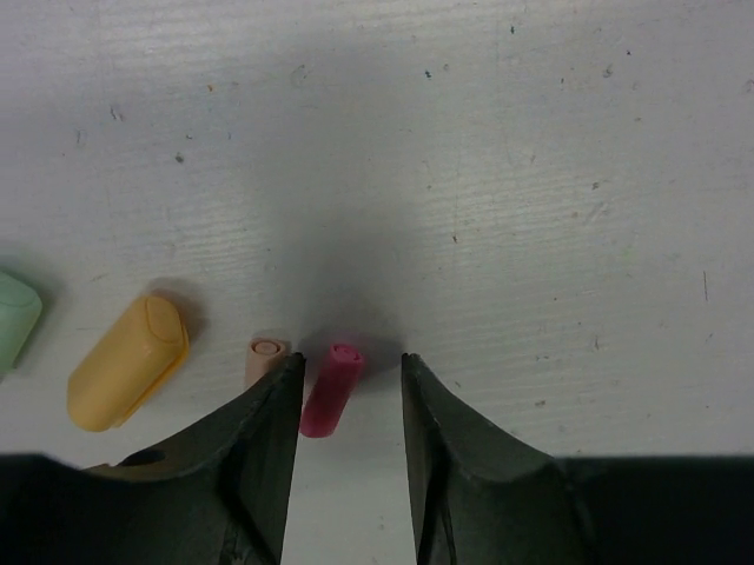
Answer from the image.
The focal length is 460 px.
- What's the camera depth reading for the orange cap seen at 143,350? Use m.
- I'd say 0.129 metres.
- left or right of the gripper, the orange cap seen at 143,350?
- Pretty sure it's left.
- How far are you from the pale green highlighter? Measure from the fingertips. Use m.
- 0.098 metres from the fingertips.
